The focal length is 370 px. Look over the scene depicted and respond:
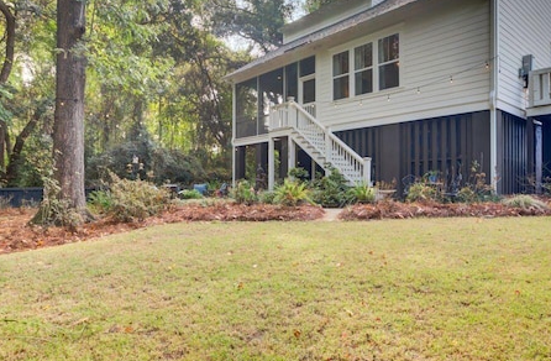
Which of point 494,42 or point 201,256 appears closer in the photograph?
point 201,256

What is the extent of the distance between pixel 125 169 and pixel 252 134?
547 cm

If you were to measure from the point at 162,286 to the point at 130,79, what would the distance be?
6.61 metres

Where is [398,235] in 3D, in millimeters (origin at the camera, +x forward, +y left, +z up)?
(4927, -1663, -740)

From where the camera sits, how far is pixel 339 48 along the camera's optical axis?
1235 centimetres

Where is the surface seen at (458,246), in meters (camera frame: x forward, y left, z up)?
(4.12, -2.09, -0.75)

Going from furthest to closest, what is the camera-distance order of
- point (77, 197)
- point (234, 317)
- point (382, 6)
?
1. point (382, 6)
2. point (77, 197)
3. point (234, 317)

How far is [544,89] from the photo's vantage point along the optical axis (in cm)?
913

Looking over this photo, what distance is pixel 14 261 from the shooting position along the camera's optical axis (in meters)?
4.68

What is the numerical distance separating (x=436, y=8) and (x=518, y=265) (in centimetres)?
844

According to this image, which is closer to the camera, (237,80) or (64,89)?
(64,89)

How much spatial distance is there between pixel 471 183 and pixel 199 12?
16.5 m

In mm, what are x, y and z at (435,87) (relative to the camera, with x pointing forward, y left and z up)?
(9649, -4294, 2498)

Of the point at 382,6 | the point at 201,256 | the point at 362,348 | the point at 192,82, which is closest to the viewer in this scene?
the point at 362,348

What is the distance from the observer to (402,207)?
717 cm

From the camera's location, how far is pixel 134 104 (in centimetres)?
2172

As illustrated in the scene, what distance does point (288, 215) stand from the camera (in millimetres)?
7277

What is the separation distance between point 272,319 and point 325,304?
16.9 inches

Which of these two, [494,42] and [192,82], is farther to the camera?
[192,82]

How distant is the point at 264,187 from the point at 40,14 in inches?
364

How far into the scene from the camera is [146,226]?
6.90m

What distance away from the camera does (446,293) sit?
2810mm

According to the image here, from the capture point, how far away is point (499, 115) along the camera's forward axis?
858 centimetres
